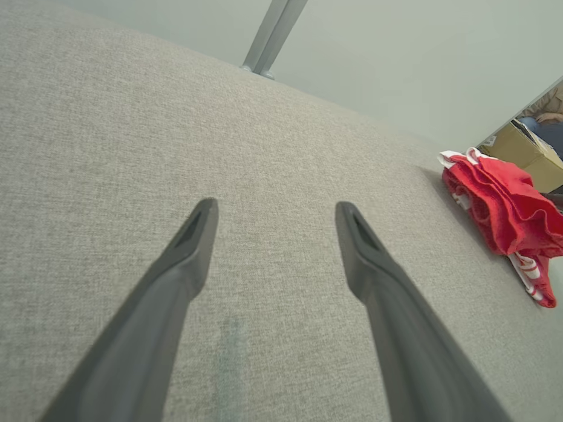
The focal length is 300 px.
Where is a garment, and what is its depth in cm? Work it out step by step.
Pixel: (509, 216)
Endpoints: (485, 240), (540, 193)
Size in pixels = sqrt((540 - 485)^2 + (240 - 193)^2) = 72 px
Physical size: about 7.6 cm
Distance = focal length * physical size / size in pixels = 300 * 7.6 / 72 = 31.7 cm
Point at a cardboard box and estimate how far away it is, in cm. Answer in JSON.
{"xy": [528, 153], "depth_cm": 96.1}
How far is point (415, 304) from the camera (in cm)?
7.0
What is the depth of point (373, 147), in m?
0.359
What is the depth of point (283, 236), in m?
0.194
